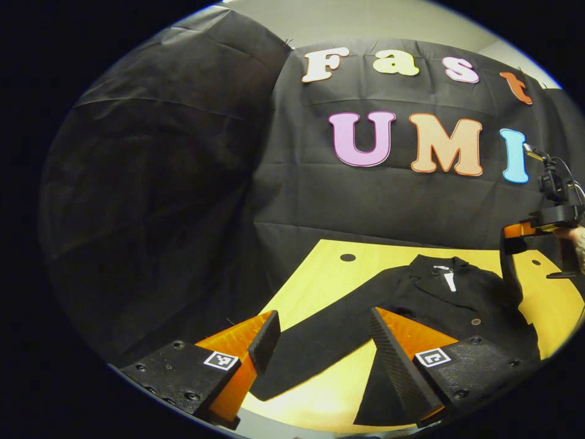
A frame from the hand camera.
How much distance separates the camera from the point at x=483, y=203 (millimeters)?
677 mm
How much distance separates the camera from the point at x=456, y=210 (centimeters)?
77.5 cm
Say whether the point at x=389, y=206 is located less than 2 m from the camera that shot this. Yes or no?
yes
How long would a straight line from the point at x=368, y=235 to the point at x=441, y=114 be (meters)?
0.928 m
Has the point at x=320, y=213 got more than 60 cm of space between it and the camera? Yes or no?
yes
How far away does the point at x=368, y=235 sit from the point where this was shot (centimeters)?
105.3 cm
